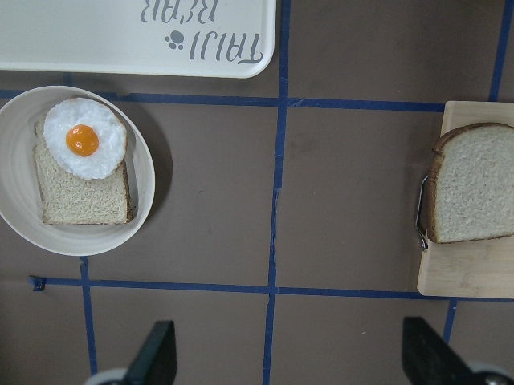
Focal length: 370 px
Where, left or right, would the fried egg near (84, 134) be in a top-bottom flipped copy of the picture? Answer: left
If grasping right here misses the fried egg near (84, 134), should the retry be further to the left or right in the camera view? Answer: left
